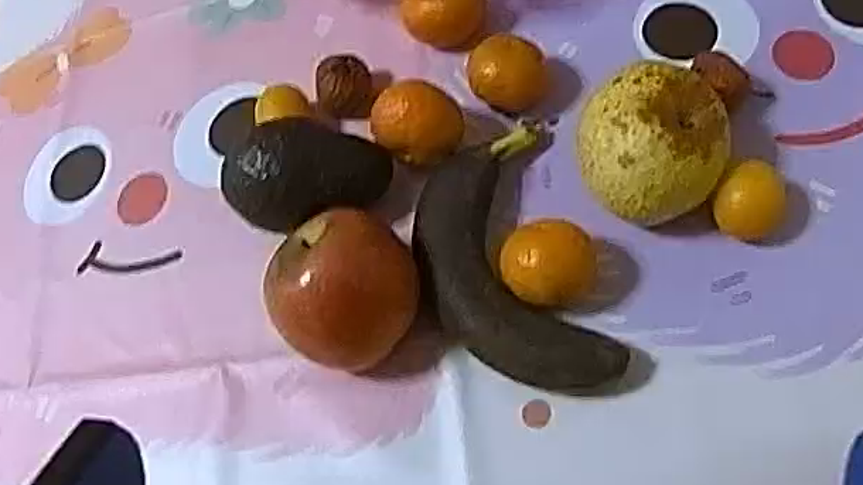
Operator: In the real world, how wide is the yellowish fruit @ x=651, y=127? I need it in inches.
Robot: The yellowish fruit @ x=651, y=127: about 2.7 in.
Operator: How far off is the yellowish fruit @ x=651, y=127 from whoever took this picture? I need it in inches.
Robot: About 13.9 in.
